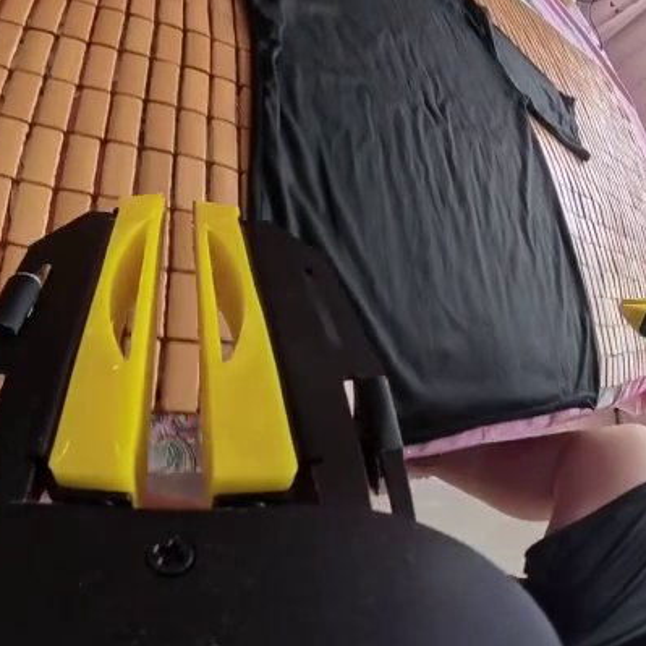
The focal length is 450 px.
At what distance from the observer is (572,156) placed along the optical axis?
75.5 cm

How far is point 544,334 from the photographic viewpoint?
527 millimetres

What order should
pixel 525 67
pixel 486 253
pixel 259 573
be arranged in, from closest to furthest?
pixel 259 573 < pixel 486 253 < pixel 525 67

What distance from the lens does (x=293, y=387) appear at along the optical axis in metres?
0.081

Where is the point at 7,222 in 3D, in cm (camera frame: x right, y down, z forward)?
(-18.5, -5.2, 22.0)

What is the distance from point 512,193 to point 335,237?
32.4cm

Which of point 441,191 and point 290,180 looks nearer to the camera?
point 290,180

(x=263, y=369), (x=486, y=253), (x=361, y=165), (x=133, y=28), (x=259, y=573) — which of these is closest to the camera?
(x=259, y=573)

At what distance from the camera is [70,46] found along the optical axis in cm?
25.5

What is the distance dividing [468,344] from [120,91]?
0.374 m

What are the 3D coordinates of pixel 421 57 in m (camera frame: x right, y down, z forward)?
(0.150, -0.336, 0.539)

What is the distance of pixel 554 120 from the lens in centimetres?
75.0

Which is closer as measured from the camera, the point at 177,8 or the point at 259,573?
the point at 259,573

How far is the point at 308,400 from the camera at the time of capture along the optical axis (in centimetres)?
8.0

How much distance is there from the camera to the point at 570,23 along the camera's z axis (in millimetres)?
1197

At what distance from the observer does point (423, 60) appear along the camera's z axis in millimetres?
539

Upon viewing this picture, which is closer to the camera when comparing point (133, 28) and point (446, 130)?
point (133, 28)

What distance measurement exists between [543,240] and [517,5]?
2.427ft

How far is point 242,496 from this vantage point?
0.227 ft

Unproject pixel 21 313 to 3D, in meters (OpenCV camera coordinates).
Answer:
(-0.055, 0.001, 0.073)

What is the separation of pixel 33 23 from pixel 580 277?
27.81 inches

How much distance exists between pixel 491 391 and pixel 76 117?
432 millimetres

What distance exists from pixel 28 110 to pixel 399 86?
0.405m
